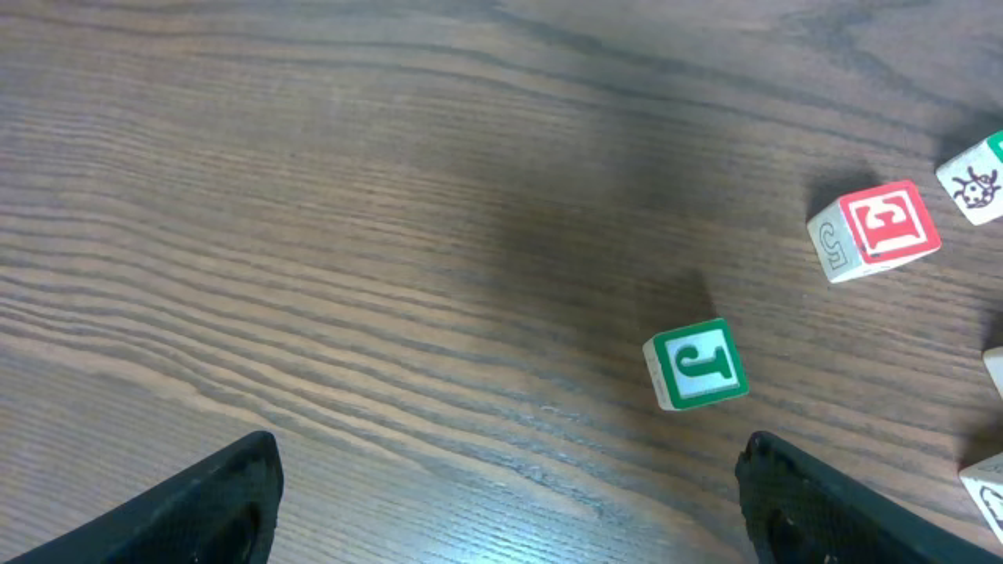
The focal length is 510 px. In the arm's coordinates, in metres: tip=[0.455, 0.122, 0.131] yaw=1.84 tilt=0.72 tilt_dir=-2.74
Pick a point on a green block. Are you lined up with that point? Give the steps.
Green block: at (691, 353)
Spot straight below the gripper: (537, 436)
Offset right in the picture ≈ 0.062 m
Offset up in the picture ≈ 0.033 m
Picture right, in the arm's axes = (cos(yaw), sin(yaw)) = (cos(1.84), sin(1.84)) = (-0.266, 0.964)
Picture up, in the arm's axes = (-sin(yaw), cos(yaw)) = (-0.964, -0.266)
Move = offset right * picture right + offset up * picture up = 0.062 * (-0.266, 0.964) + 0.033 * (-0.964, -0.266) = (-0.048, 0.051) m
Goal = tip + move = (0.455, 0.122) + (-0.048, 0.051) = (0.407, 0.173) m
Distance to move = sqrt((-0.048)^2 + 0.051^2) = 0.070 m
Lined up (within 0.02 m)? 0.070 >= 0.02, so no
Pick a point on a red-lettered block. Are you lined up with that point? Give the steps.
Red-lettered block: at (872, 232)
Spot straight below the gripper: (537, 436)
Offset right in the picture ≈ 0.135 m
Offset up in the picture ≈ 0.078 m
Picture right, in the arm's axes = (cos(yaw), sin(yaw)) = (cos(1.84), sin(1.84)) = (-0.266, 0.964)
Picture up, in the arm's axes = (-sin(yaw), cos(yaw)) = (-0.964, -0.266)
Move = offset right * picture right + offset up * picture up = 0.135 * (-0.266, 0.964) + 0.078 * (-0.964, -0.266) = (-0.111, 0.109) m
Goal = tip + move = (0.455, 0.122) + (-0.111, 0.109) = (0.344, 0.231) m
Distance to move = sqrt((-0.111)^2 + 0.109^2) = 0.156 m
Lined up (within 0.02 m)? 0.156 >= 0.02, so no
